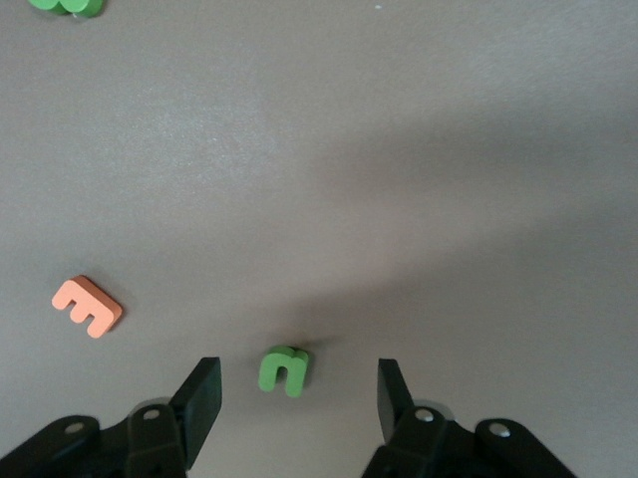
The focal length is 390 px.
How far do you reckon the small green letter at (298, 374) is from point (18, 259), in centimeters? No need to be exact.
16 cm.
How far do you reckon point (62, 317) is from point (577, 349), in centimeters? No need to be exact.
27 cm.
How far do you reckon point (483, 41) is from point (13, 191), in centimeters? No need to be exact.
24 cm.
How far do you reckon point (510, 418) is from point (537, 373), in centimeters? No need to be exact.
3 cm.
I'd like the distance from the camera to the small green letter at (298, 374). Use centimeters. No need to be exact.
20 cm.
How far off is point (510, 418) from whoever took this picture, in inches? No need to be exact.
8 in.
